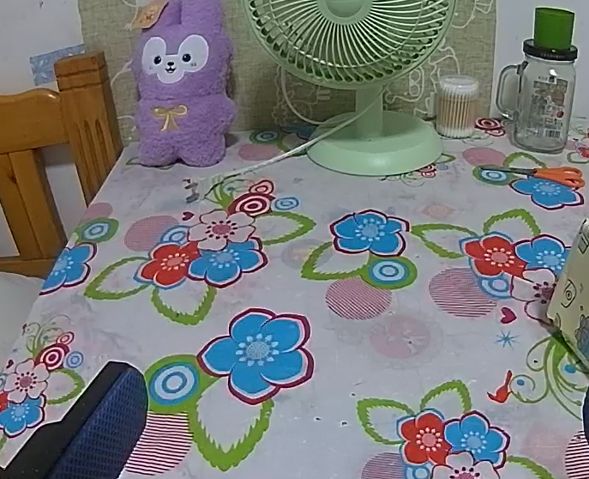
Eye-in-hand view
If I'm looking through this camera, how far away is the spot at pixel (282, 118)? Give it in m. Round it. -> 0.75
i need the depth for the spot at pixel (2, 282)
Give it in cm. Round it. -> 58
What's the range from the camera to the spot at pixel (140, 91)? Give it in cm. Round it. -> 65
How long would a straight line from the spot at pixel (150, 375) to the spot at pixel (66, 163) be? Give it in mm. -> 513
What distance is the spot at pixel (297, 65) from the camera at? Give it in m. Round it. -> 0.54
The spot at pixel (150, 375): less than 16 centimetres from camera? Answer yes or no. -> no
